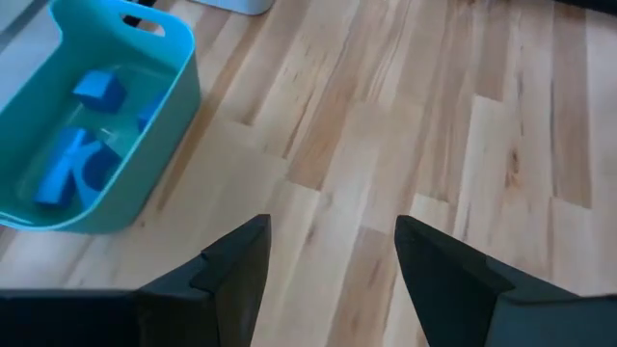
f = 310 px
Does a forward move of 11cm take the gripper's fingertips past the teal bin at pixel (148, 58)? Reply YES or NO.
NO
Quick question: does the blue block at pixel (99, 91) need to move left to line up with the motionless gripper? Reply YES or NO.
NO
Looking at this wrist camera image, in which direction, left or right, would the teal bin at pixel (148, 58) have to be shifted to sit in line with the gripper?
right
